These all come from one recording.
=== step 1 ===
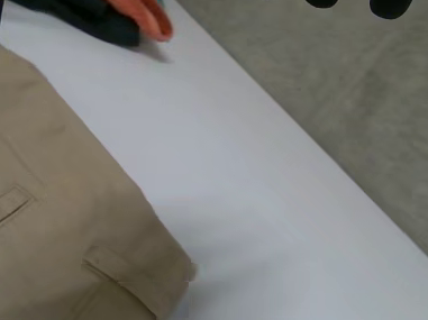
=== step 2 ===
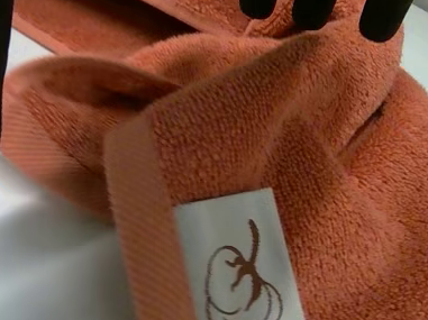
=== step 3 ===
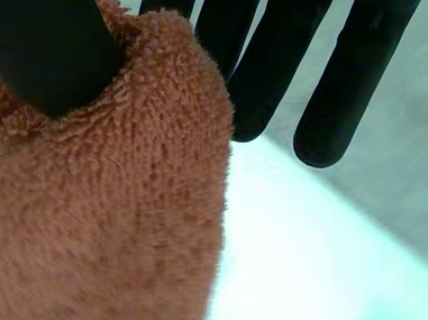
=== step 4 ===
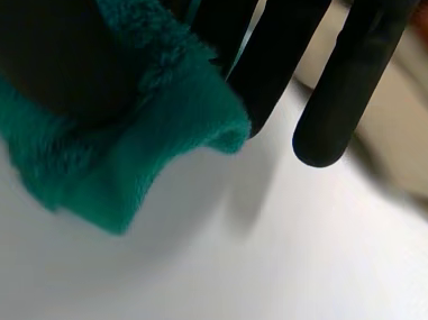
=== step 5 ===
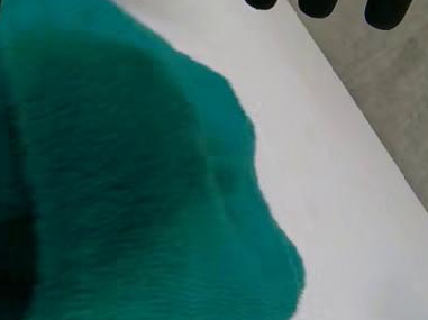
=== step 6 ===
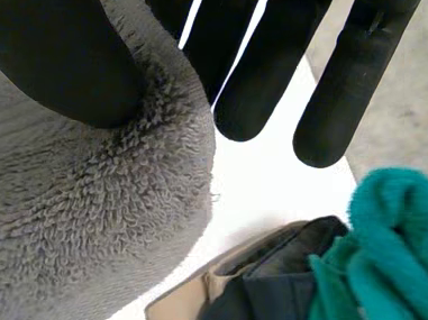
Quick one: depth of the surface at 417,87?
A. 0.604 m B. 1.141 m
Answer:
A. 0.604 m
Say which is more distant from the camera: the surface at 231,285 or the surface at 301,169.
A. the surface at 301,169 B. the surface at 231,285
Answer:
A. the surface at 301,169
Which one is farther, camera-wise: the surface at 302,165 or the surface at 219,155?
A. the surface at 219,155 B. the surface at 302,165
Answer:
B. the surface at 302,165
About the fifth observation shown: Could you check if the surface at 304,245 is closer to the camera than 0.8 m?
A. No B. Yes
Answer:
B. Yes
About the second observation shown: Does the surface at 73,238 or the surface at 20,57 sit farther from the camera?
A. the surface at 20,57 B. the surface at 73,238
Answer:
A. the surface at 20,57
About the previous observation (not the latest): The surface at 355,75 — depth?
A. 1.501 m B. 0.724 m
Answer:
B. 0.724 m
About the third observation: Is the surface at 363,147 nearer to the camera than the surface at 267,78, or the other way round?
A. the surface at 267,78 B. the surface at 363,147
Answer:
A. the surface at 267,78
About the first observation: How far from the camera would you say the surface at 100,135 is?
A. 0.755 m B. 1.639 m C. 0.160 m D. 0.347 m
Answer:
D. 0.347 m
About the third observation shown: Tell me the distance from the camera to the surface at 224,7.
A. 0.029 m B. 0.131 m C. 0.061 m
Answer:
B. 0.131 m
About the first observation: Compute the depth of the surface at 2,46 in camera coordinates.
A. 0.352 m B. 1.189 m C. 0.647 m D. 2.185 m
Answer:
A. 0.352 m
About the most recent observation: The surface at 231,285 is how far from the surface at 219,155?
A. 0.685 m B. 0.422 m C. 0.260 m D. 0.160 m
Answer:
D. 0.160 m
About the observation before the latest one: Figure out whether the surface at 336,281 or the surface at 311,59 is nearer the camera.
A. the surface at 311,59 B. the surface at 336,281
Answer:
B. the surface at 336,281
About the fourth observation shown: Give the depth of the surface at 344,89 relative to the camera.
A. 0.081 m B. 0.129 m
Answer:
B. 0.129 m
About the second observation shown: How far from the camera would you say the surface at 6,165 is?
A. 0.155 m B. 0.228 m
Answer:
A. 0.155 m
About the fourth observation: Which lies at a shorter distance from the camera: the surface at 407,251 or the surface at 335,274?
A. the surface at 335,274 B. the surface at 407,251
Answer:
A. the surface at 335,274
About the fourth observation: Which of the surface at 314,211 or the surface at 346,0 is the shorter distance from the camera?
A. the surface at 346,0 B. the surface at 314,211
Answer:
B. the surface at 314,211
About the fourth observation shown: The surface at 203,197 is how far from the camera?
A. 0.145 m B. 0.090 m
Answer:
A. 0.145 m
